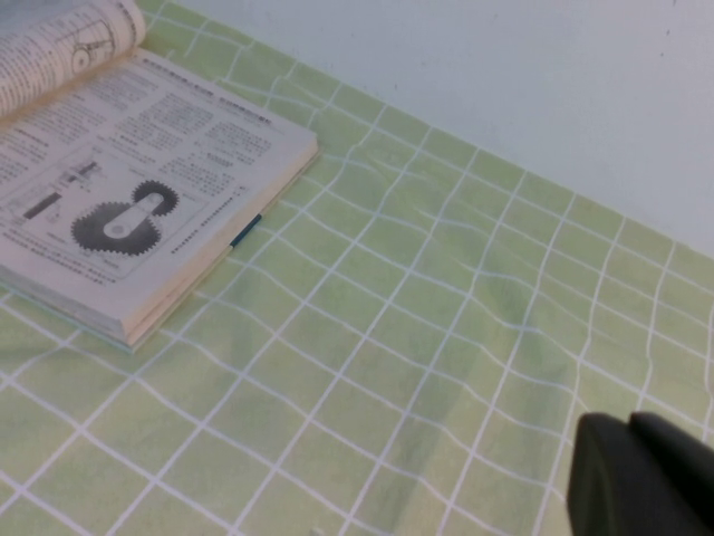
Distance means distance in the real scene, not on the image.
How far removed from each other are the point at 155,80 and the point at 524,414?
0.397m

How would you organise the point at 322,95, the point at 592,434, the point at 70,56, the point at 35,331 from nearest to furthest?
the point at 592,434 < the point at 35,331 < the point at 70,56 < the point at 322,95

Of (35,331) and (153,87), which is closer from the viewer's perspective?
(35,331)

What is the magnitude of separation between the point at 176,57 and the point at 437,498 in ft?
1.467

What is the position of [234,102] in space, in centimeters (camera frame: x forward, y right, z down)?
(57.5, -10.2, -15.3)

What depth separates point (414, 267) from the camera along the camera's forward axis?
1.670ft

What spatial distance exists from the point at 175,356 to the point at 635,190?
0.427 metres

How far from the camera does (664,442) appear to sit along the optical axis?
3.99 inches

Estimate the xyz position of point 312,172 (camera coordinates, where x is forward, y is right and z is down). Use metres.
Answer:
(0.556, -0.035, -0.091)

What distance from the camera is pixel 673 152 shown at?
0.570 m

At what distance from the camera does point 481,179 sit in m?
0.609

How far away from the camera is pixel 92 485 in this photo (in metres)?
0.338

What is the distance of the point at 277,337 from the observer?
0.428 metres

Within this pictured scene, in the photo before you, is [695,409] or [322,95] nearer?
[695,409]

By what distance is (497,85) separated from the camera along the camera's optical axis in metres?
0.594

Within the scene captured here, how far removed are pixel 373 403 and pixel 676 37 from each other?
14.31 inches

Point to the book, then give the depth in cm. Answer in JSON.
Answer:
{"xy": [145, 189], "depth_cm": 47.3}

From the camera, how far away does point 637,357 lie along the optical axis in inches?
19.76
